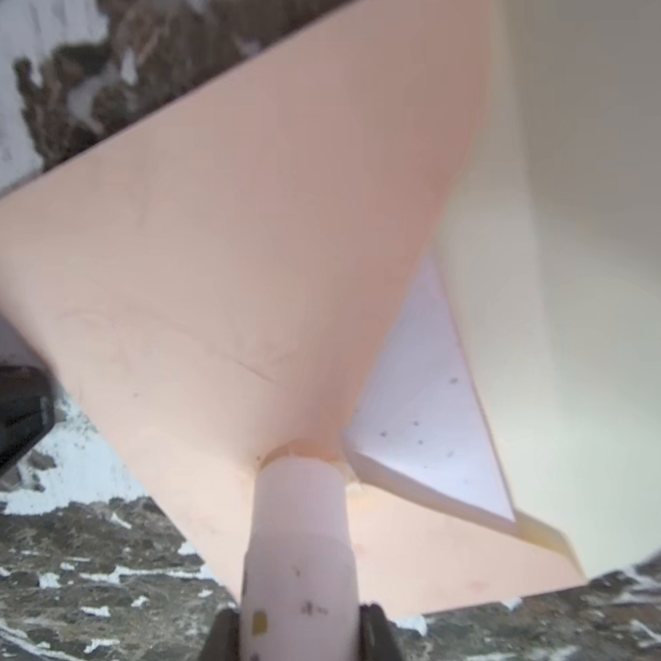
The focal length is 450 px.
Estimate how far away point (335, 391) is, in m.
0.105
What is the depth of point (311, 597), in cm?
8.4
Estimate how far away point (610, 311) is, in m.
0.096
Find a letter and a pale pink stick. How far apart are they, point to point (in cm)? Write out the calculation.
Letter: at (427, 421), depth ≈ 10.9 cm
Pale pink stick: at (302, 537), depth ≈ 9.3 cm
Offset in the image plane ≈ 3.6 cm
Depth offset = 10.9 − 9.3 = 1.6 cm
Straight-line distance = √(offset in the image plane² + depth offset²) = √(3.6² + 1.6²) = 3.9 cm
